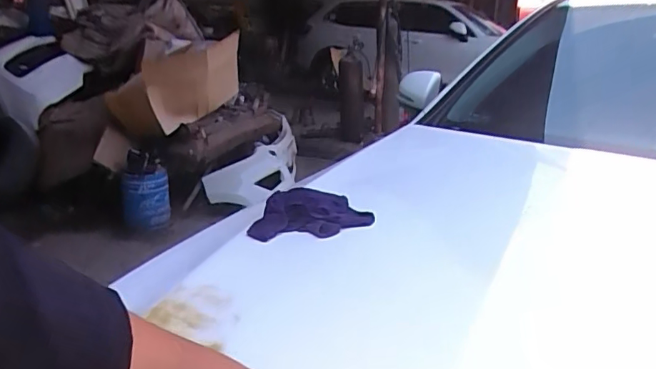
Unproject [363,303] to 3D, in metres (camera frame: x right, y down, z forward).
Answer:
(0.096, 0.324, 1.401)

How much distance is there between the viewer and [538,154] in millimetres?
1187

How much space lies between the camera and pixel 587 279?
3.815 ft

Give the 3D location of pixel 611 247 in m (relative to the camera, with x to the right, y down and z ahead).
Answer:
(0.623, 0.137, 1.131)

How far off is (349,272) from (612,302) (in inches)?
24.36

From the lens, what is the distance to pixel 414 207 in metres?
1.25

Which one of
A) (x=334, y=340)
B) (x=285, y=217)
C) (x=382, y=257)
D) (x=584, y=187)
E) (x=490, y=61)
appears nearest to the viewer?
(x=285, y=217)

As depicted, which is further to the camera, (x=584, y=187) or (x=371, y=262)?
(x=371, y=262)

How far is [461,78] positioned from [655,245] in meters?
0.83

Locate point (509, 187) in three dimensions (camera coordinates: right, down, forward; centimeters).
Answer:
(42.8, 0.8, 121.6)

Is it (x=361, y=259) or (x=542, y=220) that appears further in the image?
(x=361, y=259)

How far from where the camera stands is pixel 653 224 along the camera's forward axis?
1076 millimetres

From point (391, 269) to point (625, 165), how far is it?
590 mm

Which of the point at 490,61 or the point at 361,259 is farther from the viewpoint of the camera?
the point at 490,61

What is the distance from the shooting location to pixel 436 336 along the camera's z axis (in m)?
1.41

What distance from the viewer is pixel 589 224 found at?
1.15 metres

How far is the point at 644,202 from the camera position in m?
1.08

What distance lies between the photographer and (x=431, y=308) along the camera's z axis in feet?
4.52

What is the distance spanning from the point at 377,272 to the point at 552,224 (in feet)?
1.45

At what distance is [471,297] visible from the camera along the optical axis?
1.34m

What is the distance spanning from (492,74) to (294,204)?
3.725 feet

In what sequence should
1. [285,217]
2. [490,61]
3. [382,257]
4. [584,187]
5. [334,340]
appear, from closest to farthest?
1. [285,217]
2. [584,187]
3. [382,257]
4. [334,340]
5. [490,61]

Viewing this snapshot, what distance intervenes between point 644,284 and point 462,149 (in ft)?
1.56
